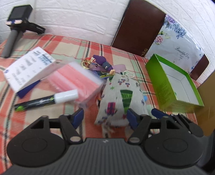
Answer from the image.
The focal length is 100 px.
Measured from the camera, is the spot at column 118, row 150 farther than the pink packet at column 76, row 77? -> no
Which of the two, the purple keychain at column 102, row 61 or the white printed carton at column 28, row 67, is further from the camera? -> purple keychain
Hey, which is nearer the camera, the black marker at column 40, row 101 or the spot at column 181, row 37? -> black marker at column 40, row 101
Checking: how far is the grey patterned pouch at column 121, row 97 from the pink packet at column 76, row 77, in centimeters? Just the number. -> 9
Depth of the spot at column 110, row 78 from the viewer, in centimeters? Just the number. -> 20
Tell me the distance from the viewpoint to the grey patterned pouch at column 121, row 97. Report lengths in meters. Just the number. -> 0.17
